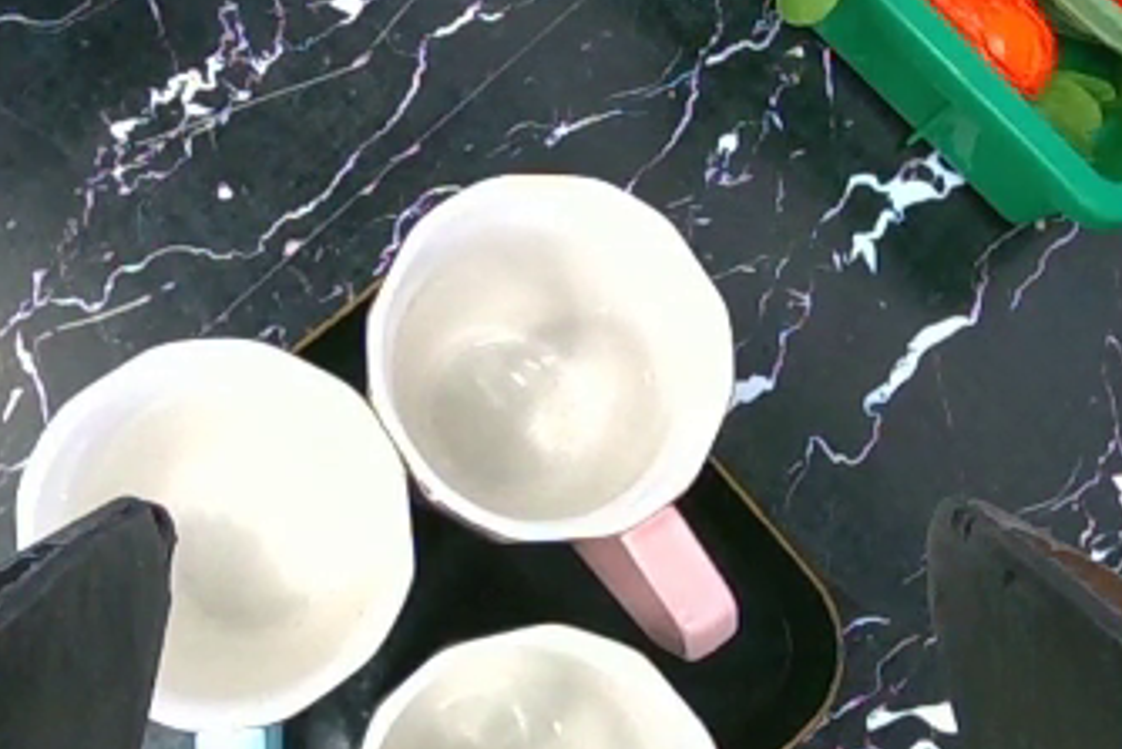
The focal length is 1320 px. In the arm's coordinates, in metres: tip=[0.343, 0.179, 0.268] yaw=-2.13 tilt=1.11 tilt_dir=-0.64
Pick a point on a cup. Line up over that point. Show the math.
Cup: pixel (549, 337)
Going straight down, the gripper lands at: (432, 628)
Error right in the image ≈ 0.021 m
Error up in the image ≈ 0.064 m
Image right, in the arm's axes = (cos(yaw), sin(yaw)) = (cos(-2.13), sin(-2.13)) = (-0.531, -0.848)
Image up, in the arm's axes = (-sin(yaw), cos(yaw)) = (0.848, -0.531)
Move = error right × image right + error up × image up = 0.021 × (-0.531, -0.848) + 0.064 × (0.848, -0.531) = (0.043, -0.052) m
New position = tip + move = (0.343, 0.179) + (0.043, -0.052) = (0.386, 0.127) m
Length of the move = √(0.043² + (-0.052)²) = 0.067 m
Lined up to begin with (within 0.02 m)? 0.067 ≥ 0.02, so no
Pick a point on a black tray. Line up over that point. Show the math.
Black tray: pixel (767, 690)
Going straight down, the gripper lands at: (432, 628)
Error right in the image ≈ 0.102 m
Error up in the image ≈ -0.019 m
Image right, in the arm's axes = (cos(yaw), sin(yaw)) = (cos(-2.13), sin(-2.13)) = (-0.531, -0.848)
Image up, in the arm's axes = (-sin(yaw), cos(yaw)) = (0.848, -0.531)
Move = error right × image right + error up × image up = 0.102 × (-0.531, -0.848) + (-0.019) × (0.848, -0.531) = (-0.070, -0.076) m
New position = tip + move = (0.343, 0.179) + (-0.070, -0.076) = (0.273, 0.103) m
Length of the move = √((-0.070)² + (-0.076)²) = 0.103 m
Lined up to begin with (within 0.02 m)? 0.103 ≥ 0.02, so no
